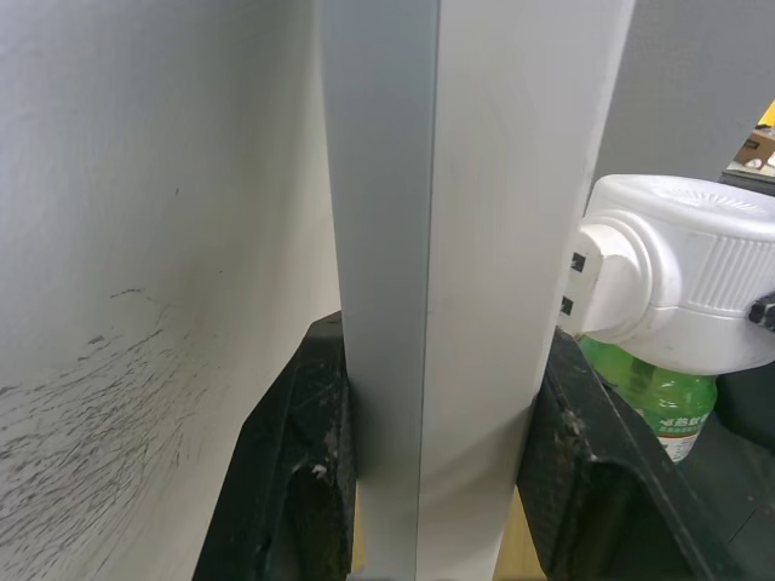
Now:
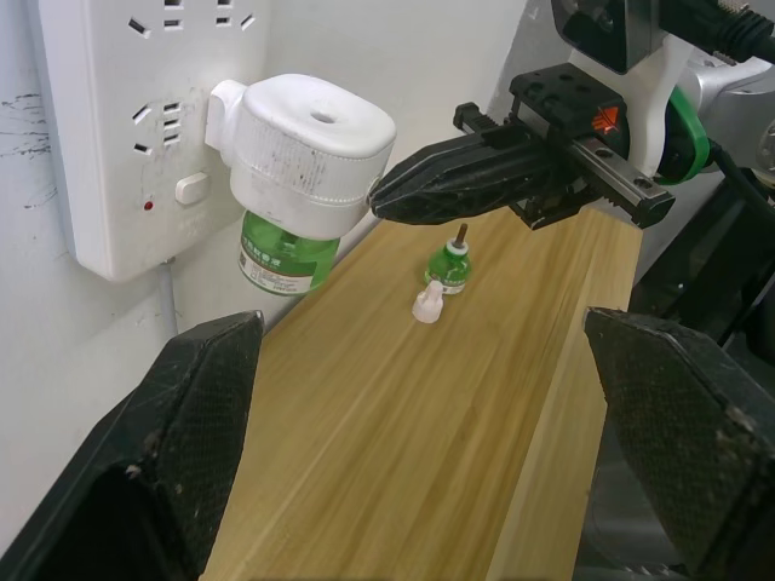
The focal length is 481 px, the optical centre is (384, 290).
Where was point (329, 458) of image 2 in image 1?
out of view
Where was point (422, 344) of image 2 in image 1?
hidden
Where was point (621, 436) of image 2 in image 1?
on the gripper
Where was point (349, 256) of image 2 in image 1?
hidden
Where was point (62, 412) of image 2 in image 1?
out of view
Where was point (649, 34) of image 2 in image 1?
out of view
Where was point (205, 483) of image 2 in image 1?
on the gripper
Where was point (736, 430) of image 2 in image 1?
on the gripper
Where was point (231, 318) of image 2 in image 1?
on the gripper
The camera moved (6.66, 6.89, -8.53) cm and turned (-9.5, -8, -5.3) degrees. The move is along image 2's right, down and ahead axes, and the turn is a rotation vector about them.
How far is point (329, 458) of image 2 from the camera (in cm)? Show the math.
Same point in image 1: out of view, so can't triangulate
Depth ≈ 35.0 cm
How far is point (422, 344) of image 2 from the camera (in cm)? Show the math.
Same point in image 1: hidden, so can't triangulate
Depth ≈ 44.1 cm
